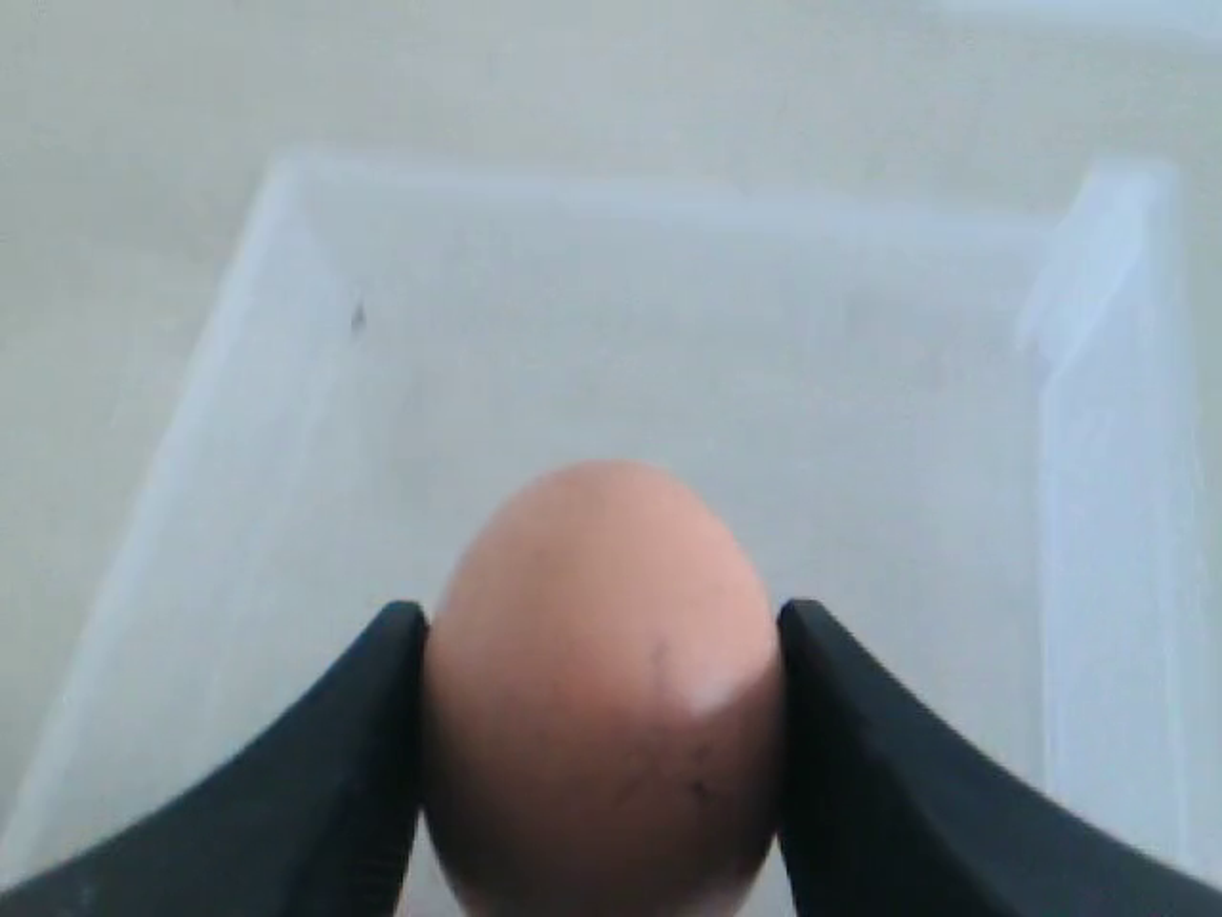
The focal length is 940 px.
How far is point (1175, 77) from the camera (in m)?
0.373
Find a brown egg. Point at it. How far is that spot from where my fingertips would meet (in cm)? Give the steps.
Where the fingertips would meet: pixel (604, 670), depth ≈ 12.0 cm
Brown egg: pixel (604, 692), depth ≈ 9.1 cm
Forward = object depth - fingertip depth = 9.1 - 12.0 = -2.9 cm
Right of the fingertips ≈ 0.0 cm
Down from the fingertips ≈ -0.6 cm
Distance = √(forward² + right² + down²) = √((-2.9)² + 0.0² + (-0.6)²) = 3.0 cm
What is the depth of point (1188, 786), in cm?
25.1
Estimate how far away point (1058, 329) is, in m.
0.319
